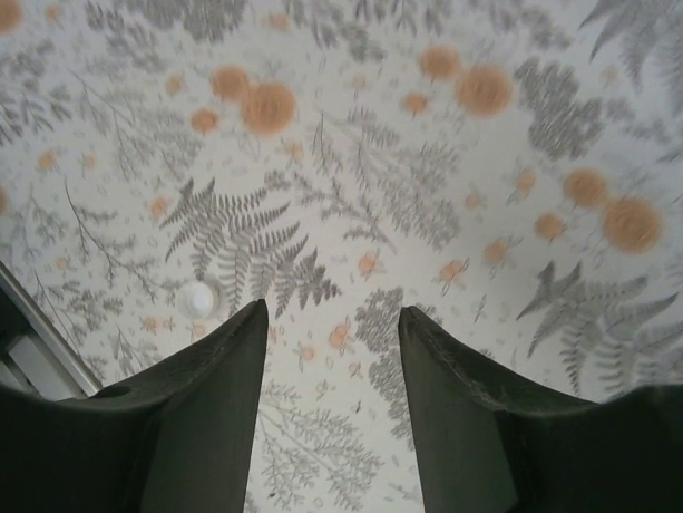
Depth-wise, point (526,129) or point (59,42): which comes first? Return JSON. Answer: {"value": "point (526,129)"}
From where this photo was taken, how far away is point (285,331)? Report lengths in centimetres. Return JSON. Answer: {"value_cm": 33.6}
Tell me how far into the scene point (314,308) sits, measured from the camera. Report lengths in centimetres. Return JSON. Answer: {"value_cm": 33.6}
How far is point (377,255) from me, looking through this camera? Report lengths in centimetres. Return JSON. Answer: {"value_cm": 33.5}
